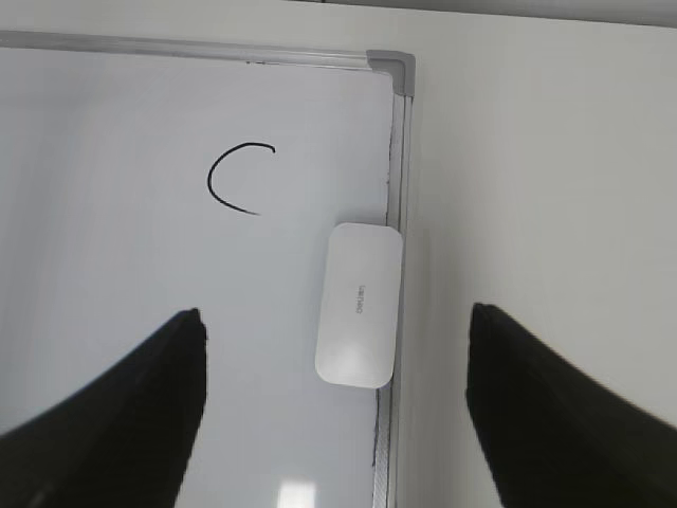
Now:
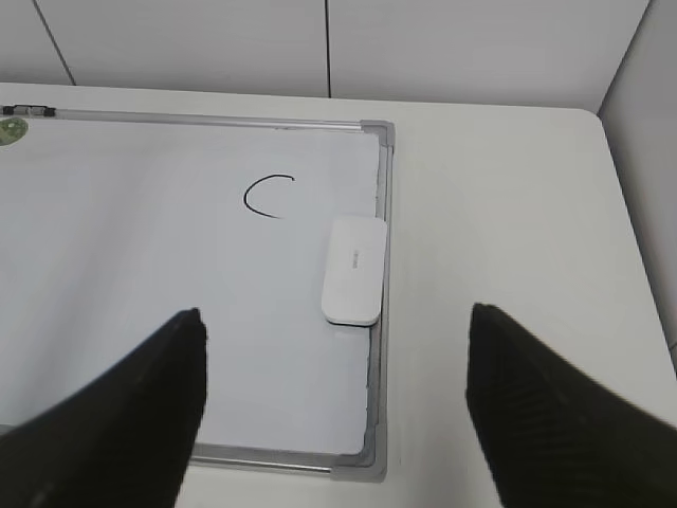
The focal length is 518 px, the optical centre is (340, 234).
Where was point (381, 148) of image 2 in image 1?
[396, 98]
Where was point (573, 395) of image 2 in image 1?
on the gripper
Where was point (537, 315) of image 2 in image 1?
[592, 365]
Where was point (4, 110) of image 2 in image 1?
out of view
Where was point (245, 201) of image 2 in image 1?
[210, 186]
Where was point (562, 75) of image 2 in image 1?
out of view
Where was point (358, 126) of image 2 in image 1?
[363, 60]
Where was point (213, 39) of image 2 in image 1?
out of view
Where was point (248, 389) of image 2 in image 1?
[226, 472]
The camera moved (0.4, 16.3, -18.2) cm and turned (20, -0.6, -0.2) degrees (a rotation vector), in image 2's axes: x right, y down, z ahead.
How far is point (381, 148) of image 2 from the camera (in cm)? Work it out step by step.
Match in image 1: (396, 98)
Lens distortion: small
Without the rotation = (396, 98) rotated by (-20, 0.6, 0.2) degrees = (400, 282)
Parallax in y = 282 - 148 = 134 px
Pixels from centre = 282 - 234 = 48 px
Depth = (focal length · move down - pixels from centre · move ahead) / parallax = (518 · 16.3 - 48 · (-18.2)) / 134 = (8443.4 - (-873.6)) / 134 = 9317 / 134 = 69.5 cm
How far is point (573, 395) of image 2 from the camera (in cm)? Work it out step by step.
Match in image 1: it moves with the camera, so can't triangulate
Estimated depth ≈ 8.2 cm
